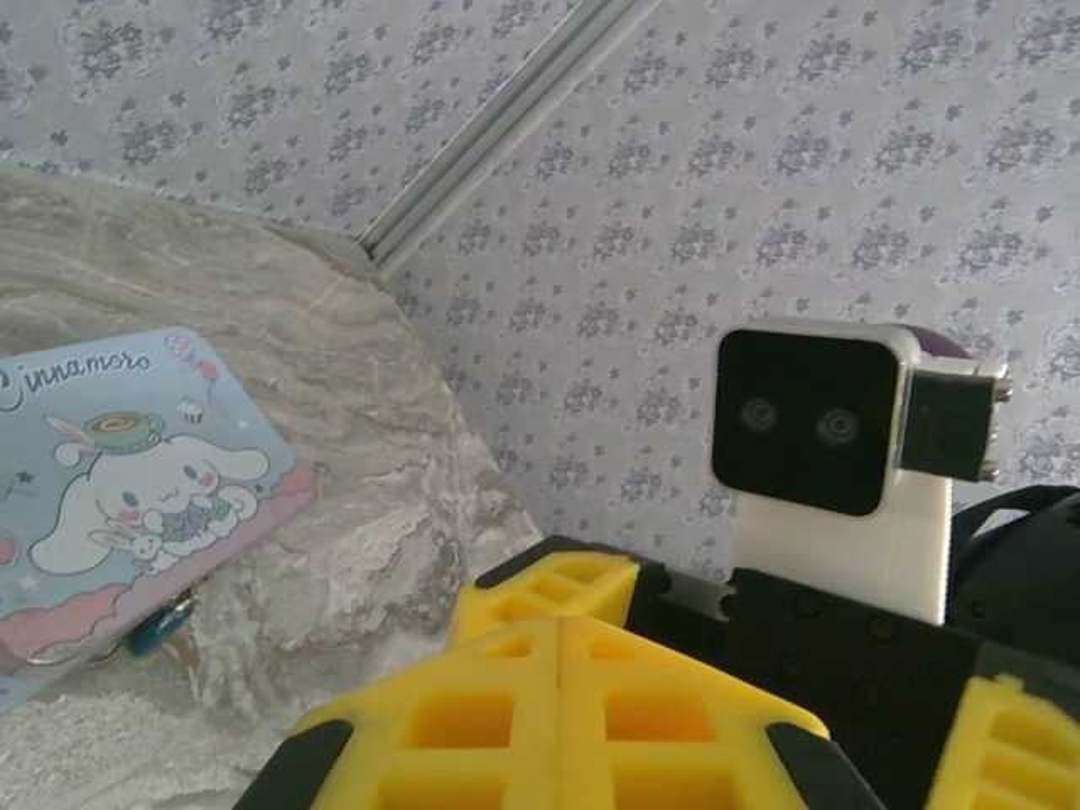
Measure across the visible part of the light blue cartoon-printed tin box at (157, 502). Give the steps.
True span ≈ 16.6 cm
Opposite edges: (157, 329), (157, 643)
Span in the image = 643 - 329 = 314 px
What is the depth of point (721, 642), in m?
0.169
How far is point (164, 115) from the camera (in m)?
0.514
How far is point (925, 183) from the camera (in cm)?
58.7
